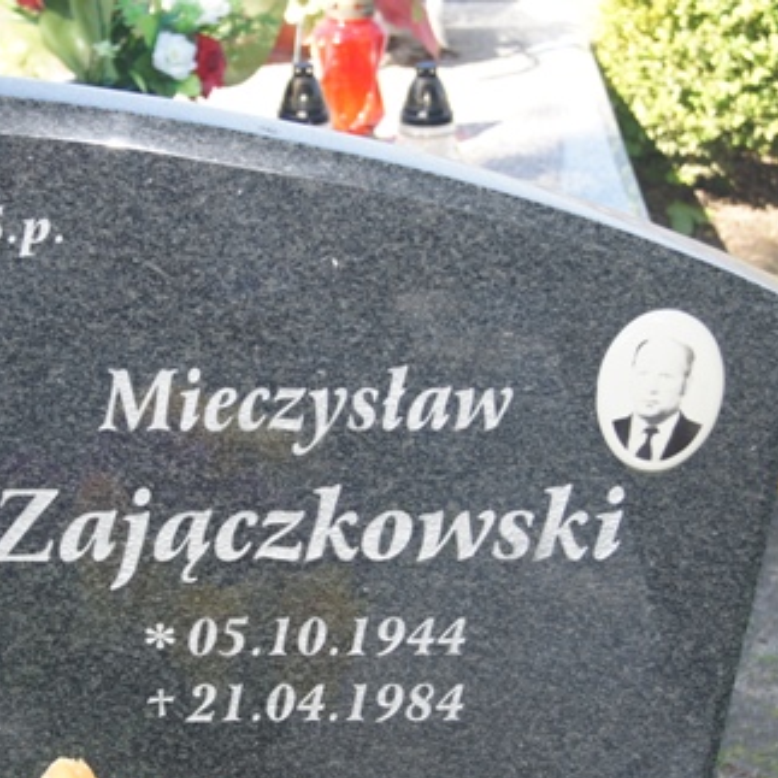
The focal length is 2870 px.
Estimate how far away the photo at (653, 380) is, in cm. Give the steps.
Endpoints: (660, 309), (660, 471)
Physical span ≈ 11.7 cm
Apparent span = 471 - 309 = 162 px
Distance = focal length × physical span / apparent span = 2870 × 11.7 / 162 = 207.3 cm
